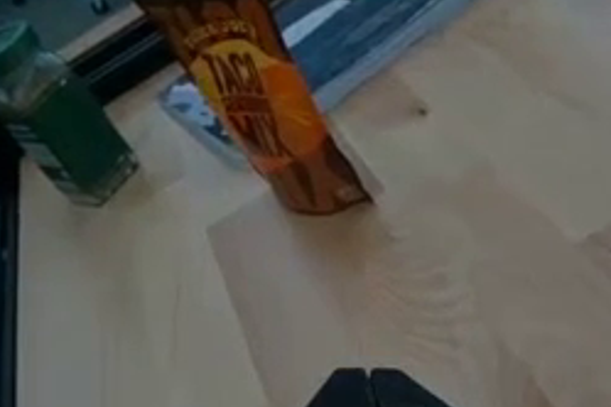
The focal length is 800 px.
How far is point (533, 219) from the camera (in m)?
0.313
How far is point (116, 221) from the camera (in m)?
0.469
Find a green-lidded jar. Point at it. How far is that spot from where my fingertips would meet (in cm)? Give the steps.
Where the fingertips would meet: pixel (370, 401), depth ≈ 10.9 cm
Green-lidded jar: pixel (50, 111), depth ≈ 45.9 cm
Forward = object depth − fingertip depth = 45.9 − 10.9 = 35.0 cm
Right of the fingertips ≈ -15.1 cm
Down from the fingertips ≈ -10.8 cm
Distance = √(forward² + right² + down²) = √(35.0² + (-15.1)² + (-10.8)²) = 39.6 cm
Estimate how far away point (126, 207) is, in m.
0.475
